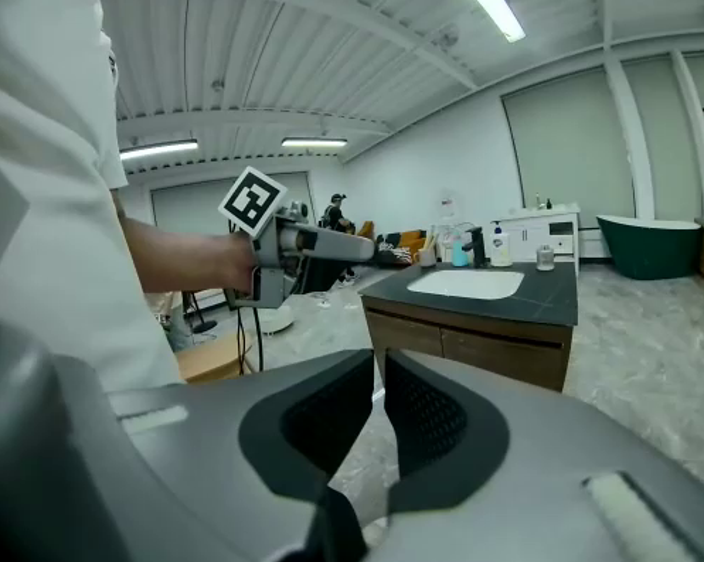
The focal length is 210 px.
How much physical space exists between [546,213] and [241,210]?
2.888m

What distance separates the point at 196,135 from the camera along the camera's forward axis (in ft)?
8.294

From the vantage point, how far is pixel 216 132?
8.665ft

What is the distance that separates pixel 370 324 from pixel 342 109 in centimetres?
341.8

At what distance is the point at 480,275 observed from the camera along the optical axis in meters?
0.801

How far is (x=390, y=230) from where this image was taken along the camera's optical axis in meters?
4.688

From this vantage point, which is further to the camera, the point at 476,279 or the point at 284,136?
the point at 284,136

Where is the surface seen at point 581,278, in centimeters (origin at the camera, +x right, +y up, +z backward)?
(254.7, -7.6, -162.0)

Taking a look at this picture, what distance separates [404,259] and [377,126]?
258.0 cm

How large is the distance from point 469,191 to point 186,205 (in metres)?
5.382

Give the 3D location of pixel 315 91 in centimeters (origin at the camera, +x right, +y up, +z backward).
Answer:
(-57.6, 244.2, -217.3)

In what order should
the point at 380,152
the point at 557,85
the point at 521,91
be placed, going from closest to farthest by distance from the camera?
the point at 557,85 < the point at 521,91 < the point at 380,152

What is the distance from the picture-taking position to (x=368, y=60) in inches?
65.53

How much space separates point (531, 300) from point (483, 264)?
0.420 meters

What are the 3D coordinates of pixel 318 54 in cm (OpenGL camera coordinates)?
(-45.5, 229.5, -150.1)

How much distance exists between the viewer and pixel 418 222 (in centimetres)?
396.6

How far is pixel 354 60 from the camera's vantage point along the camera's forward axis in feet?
5.395

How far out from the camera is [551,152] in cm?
179.2

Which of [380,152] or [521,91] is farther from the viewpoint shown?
[380,152]

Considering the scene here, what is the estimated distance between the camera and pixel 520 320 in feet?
1.434

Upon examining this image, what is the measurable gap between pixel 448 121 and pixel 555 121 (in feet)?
5.632

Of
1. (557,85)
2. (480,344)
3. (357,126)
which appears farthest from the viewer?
(357,126)

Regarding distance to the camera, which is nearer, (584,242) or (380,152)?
(584,242)
